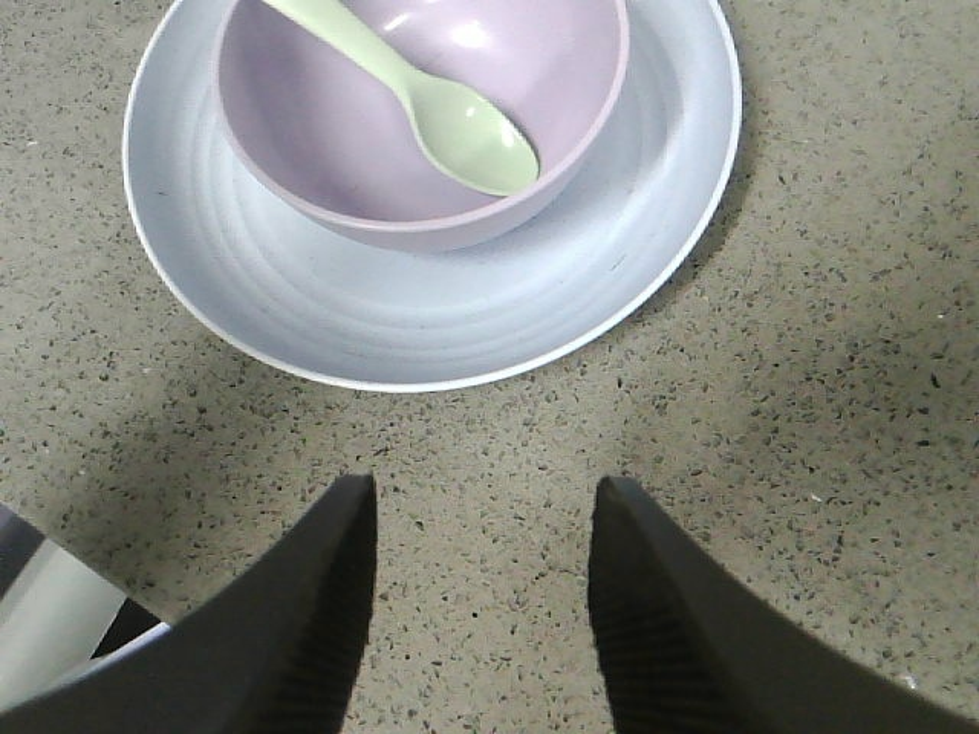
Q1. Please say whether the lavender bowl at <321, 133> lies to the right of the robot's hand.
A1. no

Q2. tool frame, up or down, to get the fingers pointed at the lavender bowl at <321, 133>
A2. up

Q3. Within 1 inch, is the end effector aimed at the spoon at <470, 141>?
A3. no

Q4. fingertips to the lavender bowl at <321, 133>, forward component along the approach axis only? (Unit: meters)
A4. 0.184 meters

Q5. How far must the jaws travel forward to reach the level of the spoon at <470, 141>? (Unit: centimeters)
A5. 18.9 centimeters

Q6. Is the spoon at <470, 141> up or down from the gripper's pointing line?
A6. up

